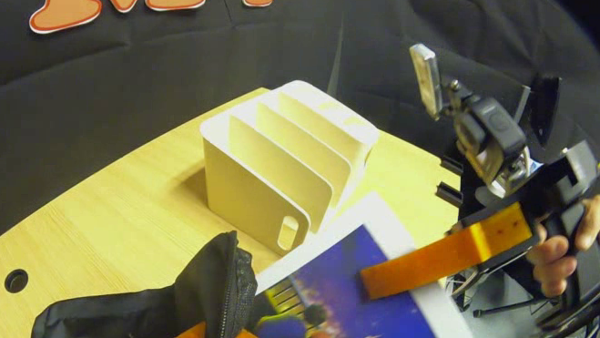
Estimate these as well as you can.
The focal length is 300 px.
[request] The bookshelf @ (279, 158) from pixel (356, 173), distance?
Options: 45.2 cm | 22.5 cm
[reply] 22.5 cm
[request] Identify the one closer to the camera: pixel (393, 95) or the bookshelf @ (279, 158).
Options: the bookshelf @ (279, 158) | pixel (393, 95)
[reply] the bookshelf @ (279, 158)
[request] how far is it pixel (393, 95) to pixel (302, 94)
Options: 34.4 cm | 16.1 cm | 73.4 cm | 7.5 cm
[reply] 73.4 cm
[request] What's the camera depth reading for pixel (97, 136)?
Options: 13.1 cm | 53.0 cm | 26.4 cm
[reply] 53.0 cm
[request] How much more distant than pixel (66, 33) is pixel (302, 94)?
Options: 38.4 cm | 78.0 cm | 158.6 cm | 322.4 cm
[reply] 38.4 cm
[request] From pixel (206, 20), how far is pixel (66, 33)?
Options: 34.9 cm | 63.0 cm
[reply] 34.9 cm
[request] How far does the camera sit from pixel (356, 173)?
Options: 67.3 cm | 19.9 cm | 36.6 cm
[reply] 67.3 cm
[request] Who's farther from the camera here, pixel (206, 20) or pixel (124, 220)?
Options: pixel (206, 20) | pixel (124, 220)
[reply] pixel (206, 20)
